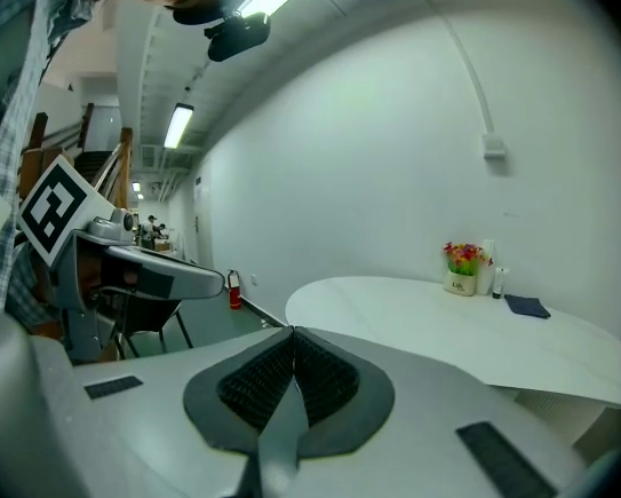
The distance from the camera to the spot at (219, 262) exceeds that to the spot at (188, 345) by 115 cm.
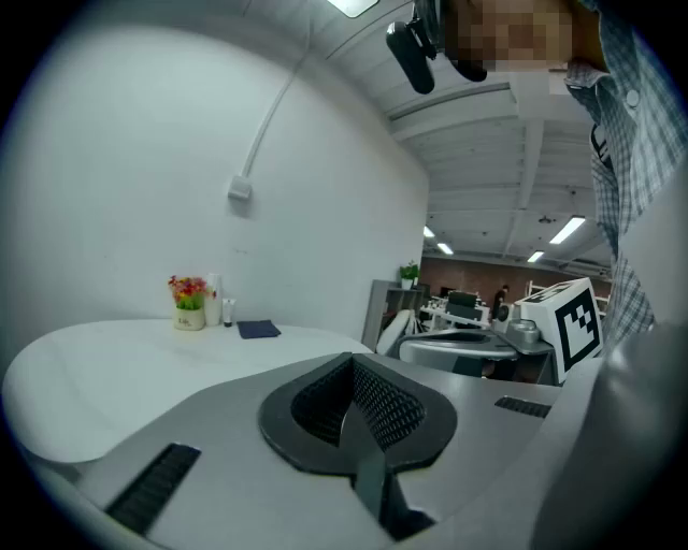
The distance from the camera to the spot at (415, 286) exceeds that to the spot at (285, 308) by 80 cm.
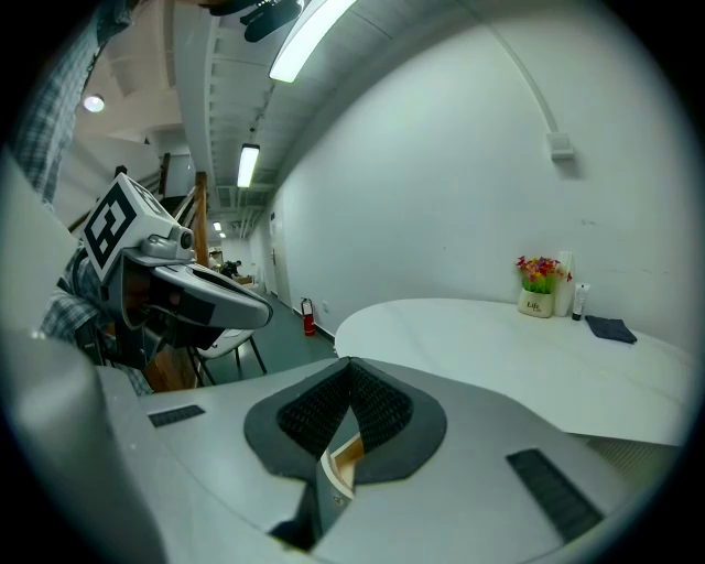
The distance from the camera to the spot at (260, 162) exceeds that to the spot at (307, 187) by 48 cm.
